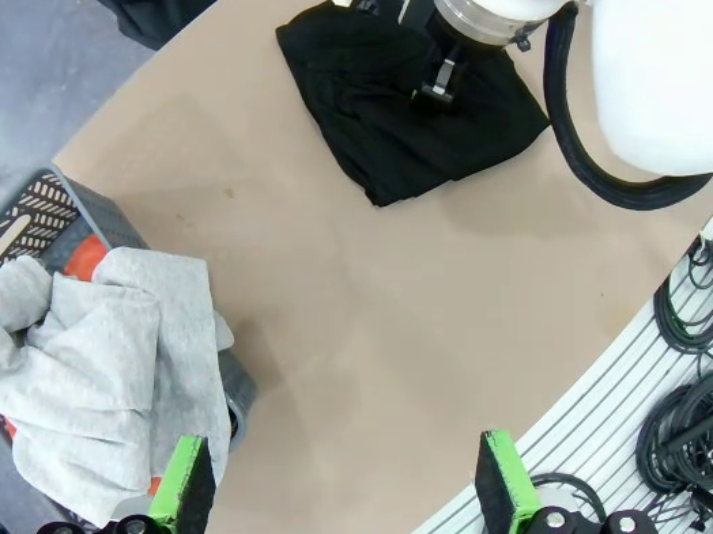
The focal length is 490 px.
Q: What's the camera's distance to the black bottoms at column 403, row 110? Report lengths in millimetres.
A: 470
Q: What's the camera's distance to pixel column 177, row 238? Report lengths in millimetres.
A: 495
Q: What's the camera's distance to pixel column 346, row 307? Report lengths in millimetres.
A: 498
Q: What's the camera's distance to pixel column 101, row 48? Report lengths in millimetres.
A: 1367
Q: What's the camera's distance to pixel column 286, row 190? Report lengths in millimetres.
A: 499
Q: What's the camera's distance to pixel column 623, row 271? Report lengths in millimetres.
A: 508
